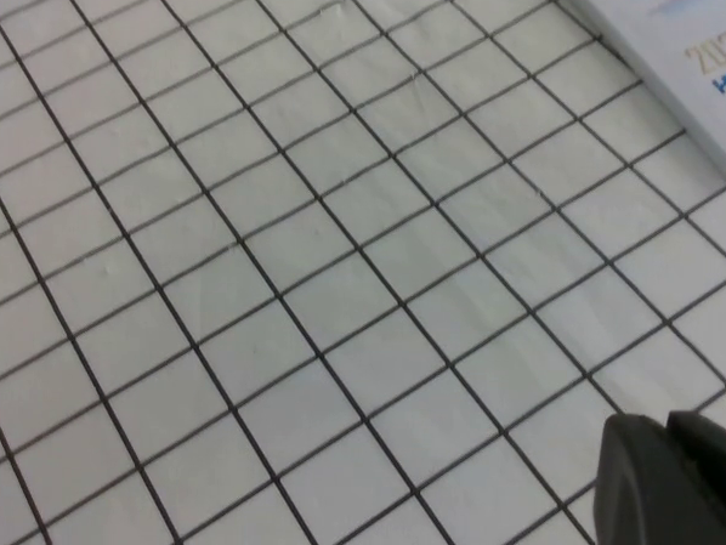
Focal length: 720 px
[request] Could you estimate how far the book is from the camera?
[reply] 40.0 centimeters
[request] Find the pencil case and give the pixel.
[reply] Can't see any pencil case
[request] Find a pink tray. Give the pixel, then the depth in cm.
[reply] Not in view
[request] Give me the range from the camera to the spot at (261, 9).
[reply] 46.3 centimeters
